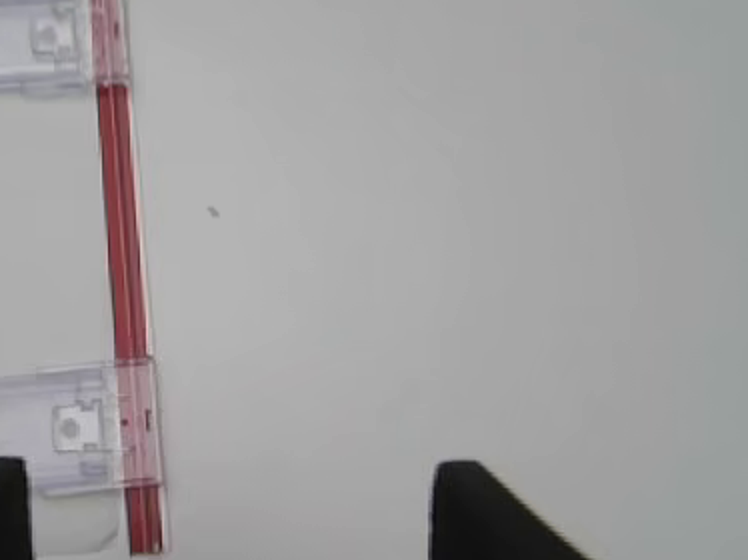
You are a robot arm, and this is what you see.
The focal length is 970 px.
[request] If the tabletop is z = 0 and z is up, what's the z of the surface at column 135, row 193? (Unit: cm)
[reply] around 0.0 centimetres
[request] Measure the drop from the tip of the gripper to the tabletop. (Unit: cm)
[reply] around 17.8 centimetres
